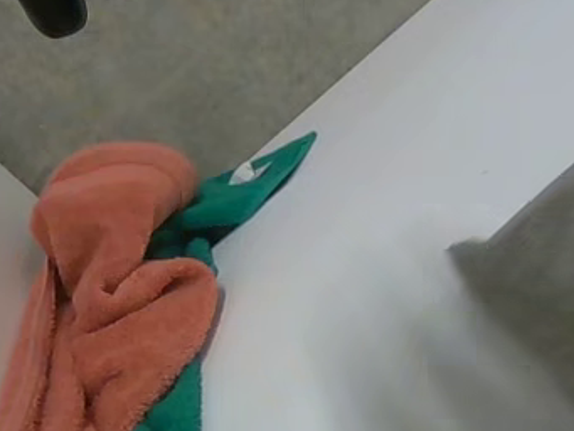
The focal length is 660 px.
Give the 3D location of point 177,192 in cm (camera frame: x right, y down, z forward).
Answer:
(-8.8, -1.9, 53.7)

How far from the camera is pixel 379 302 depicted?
12.78 inches

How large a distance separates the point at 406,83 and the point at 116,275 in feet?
0.900

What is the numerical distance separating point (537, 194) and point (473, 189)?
0.155 ft

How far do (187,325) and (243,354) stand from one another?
5.4cm

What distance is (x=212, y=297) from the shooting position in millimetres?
447

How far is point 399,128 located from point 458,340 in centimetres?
24.1

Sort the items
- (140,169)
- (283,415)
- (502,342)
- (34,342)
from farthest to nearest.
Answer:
1. (140,169)
2. (34,342)
3. (283,415)
4. (502,342)

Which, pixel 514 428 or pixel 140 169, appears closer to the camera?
pixel 514 428

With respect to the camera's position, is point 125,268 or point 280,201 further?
point 280,201

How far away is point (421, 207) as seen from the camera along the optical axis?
364 mm

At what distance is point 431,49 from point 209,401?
0.352m

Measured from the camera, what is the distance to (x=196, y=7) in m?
0.666

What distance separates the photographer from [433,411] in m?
0.246

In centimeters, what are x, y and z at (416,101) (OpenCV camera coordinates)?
(9.8, -8.6, 49.2)

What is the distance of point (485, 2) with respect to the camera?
549 mm

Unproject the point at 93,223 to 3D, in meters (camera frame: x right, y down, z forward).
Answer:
(-0.141, 0.005, 0.488)

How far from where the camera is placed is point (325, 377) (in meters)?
0.311

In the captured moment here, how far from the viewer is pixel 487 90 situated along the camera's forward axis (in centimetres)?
41.8

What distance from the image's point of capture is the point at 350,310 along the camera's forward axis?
1.110 feet

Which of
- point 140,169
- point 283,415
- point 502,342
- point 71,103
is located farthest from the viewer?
point 71,103

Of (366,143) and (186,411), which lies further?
(366,143)

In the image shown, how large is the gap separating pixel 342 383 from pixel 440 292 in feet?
0.196
